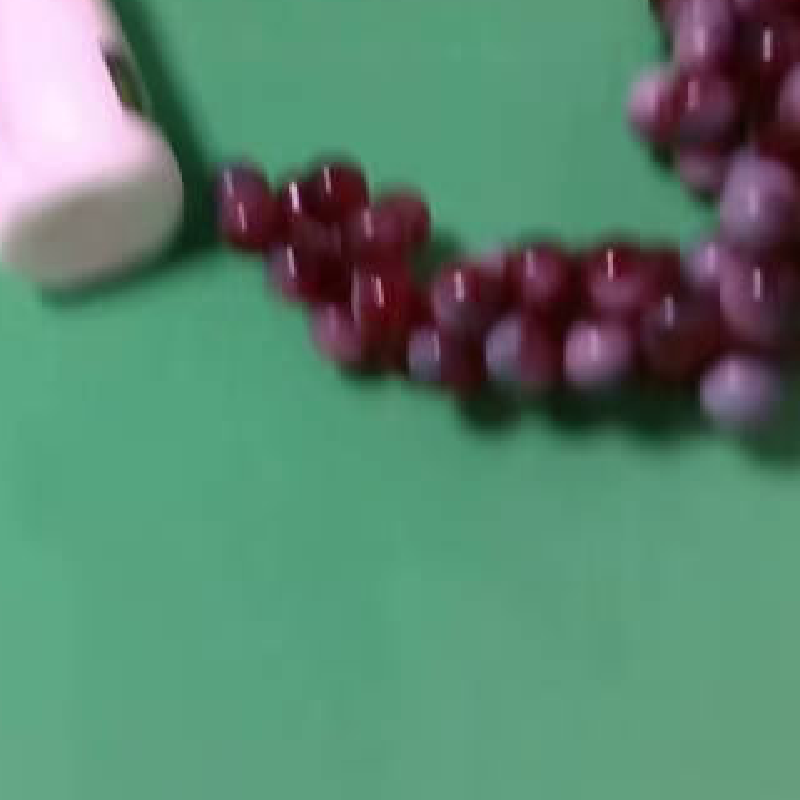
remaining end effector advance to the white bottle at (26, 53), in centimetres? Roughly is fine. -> Something like 27 cm.
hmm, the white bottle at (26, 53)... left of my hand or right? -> I'd say left.
